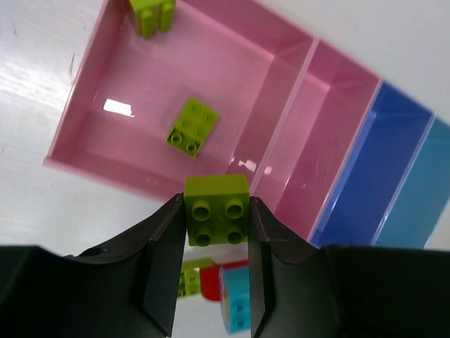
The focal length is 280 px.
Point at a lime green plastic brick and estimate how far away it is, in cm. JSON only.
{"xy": [216, 200], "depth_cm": 12.7}
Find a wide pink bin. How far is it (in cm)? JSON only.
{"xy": [280, 88], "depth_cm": 24.4}
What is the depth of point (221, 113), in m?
0.28
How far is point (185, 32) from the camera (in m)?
0.26
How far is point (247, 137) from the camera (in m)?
0.27
